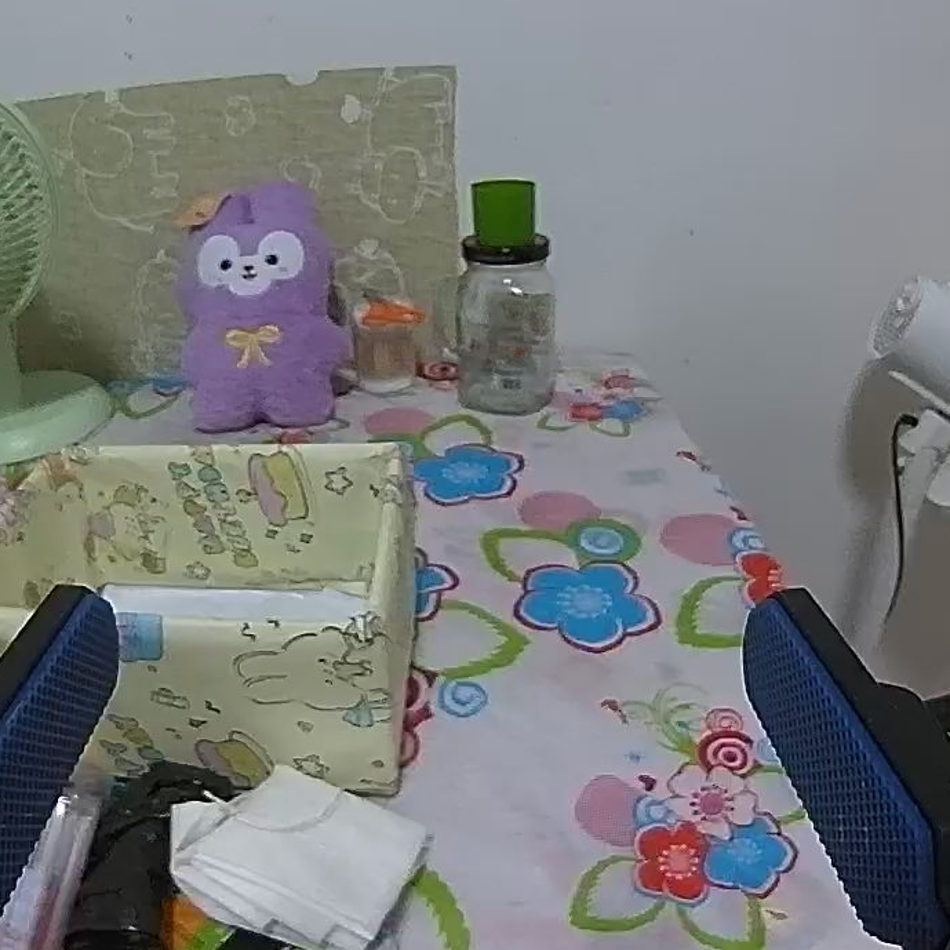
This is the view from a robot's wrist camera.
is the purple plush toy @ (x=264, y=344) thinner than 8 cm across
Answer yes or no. No.
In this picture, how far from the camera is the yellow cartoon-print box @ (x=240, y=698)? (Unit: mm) 303 mm.
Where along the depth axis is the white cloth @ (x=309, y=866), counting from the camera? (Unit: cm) 24.1 cm.
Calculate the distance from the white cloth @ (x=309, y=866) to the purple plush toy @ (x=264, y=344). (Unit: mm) 479 mm.
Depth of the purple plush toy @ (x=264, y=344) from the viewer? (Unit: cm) 67.5 cm.
